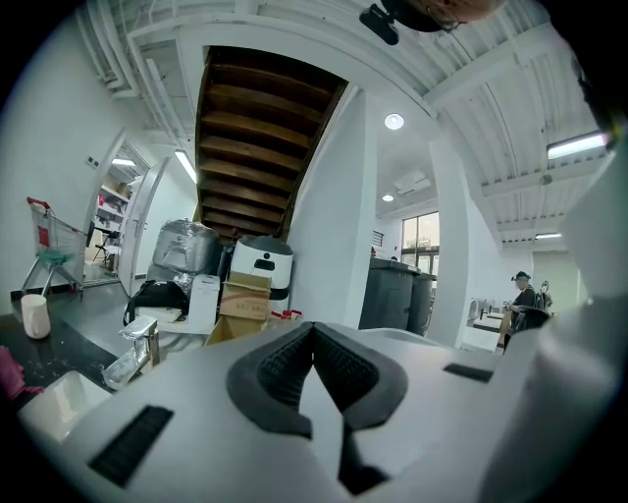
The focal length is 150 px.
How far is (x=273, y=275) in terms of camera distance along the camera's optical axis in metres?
1.171

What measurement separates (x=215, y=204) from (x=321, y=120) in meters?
1.693

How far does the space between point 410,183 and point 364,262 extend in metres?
6.411

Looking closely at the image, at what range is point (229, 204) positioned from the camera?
73.40 inches

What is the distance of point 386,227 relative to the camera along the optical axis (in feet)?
21.557

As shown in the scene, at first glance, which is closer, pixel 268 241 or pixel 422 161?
pixel 268 241

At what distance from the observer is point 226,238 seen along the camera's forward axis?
212.7cm

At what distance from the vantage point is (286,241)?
7.895 feet

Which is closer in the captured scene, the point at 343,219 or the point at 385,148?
the point at 343,219

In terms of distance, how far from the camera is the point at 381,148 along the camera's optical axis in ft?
13.278

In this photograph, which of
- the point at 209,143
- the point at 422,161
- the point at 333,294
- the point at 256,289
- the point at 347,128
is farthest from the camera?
the point at 422,161

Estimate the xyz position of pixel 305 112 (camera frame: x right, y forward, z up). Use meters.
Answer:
(-0.069, 1.098, 1.303)

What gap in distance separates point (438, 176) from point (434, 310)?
3.853ft

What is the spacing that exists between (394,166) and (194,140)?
5.856 m

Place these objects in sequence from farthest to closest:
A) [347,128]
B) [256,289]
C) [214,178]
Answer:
[214,178]
[347,128]
[256,289]

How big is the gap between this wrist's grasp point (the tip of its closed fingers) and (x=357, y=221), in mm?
630

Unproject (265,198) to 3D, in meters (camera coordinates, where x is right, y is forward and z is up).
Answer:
(-0.622, 1.832, 0.672)

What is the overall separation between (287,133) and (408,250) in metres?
7.213

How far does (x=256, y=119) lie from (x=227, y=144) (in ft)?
1.354

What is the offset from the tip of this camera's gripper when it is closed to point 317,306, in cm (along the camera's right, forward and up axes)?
(1.9, 76.4, -29.0)

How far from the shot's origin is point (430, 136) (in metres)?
1.031

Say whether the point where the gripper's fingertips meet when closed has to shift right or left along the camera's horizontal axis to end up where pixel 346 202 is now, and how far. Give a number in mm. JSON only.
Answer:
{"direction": "right", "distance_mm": 184}

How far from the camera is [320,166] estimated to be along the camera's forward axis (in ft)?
4.952

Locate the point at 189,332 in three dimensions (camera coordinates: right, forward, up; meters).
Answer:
(-0.745, 0.672, -0.500)

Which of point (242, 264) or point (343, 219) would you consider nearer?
point (343, 219)

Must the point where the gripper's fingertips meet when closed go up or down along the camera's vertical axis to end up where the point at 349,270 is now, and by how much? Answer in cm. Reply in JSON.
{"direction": "down", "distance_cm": 4.0}

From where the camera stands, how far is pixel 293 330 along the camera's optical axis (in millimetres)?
97
